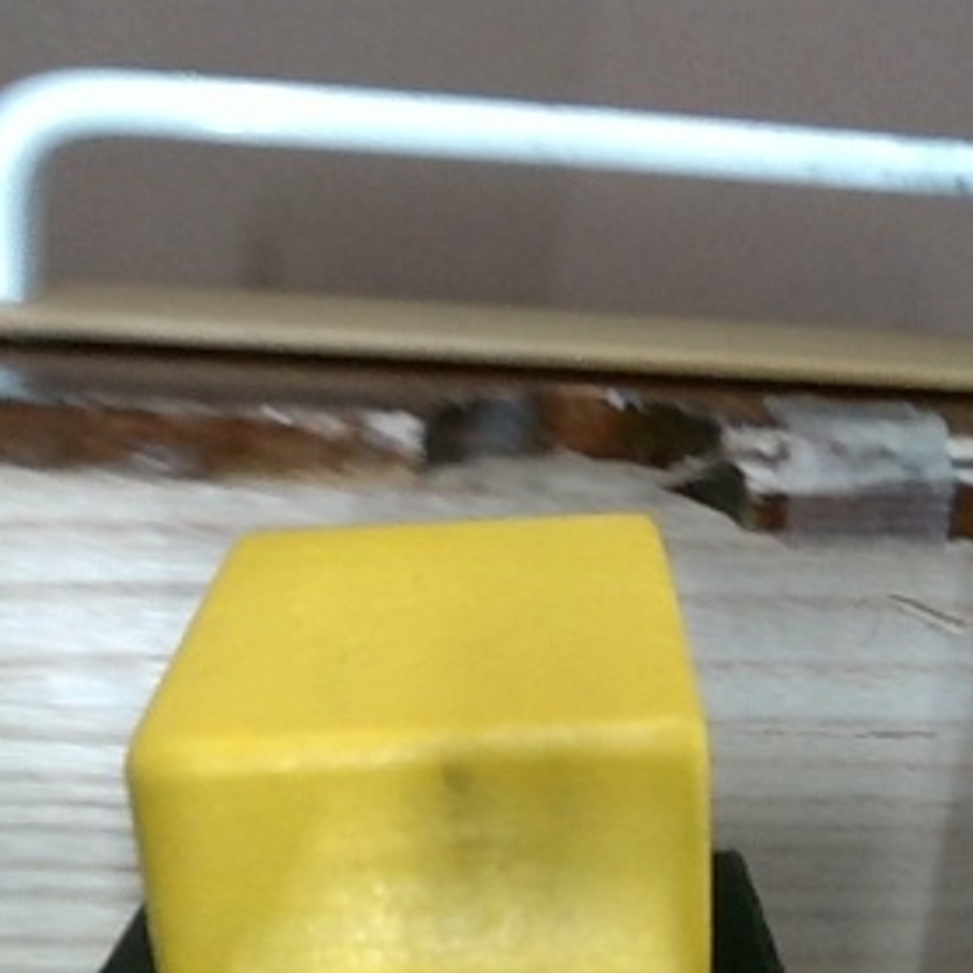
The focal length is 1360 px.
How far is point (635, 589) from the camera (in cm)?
14.0
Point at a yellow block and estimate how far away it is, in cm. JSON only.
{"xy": [418, 764], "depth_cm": 11.5}
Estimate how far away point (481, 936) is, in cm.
12.0
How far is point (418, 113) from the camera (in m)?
0.181
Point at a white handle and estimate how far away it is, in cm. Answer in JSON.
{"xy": [43, 113], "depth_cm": 17.7}
